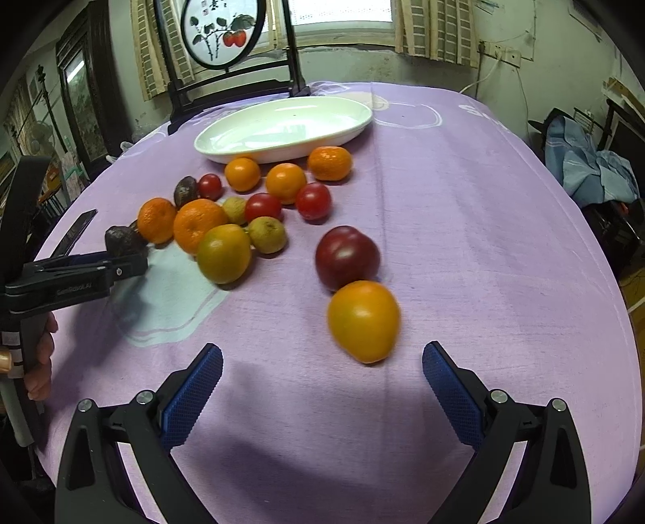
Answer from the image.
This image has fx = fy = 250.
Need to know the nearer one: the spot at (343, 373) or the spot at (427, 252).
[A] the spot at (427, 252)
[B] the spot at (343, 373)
B
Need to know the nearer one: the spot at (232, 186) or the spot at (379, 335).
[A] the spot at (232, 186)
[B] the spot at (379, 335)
B
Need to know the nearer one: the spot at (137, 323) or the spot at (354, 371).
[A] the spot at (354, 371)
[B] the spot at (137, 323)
A
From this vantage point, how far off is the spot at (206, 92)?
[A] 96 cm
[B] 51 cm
A
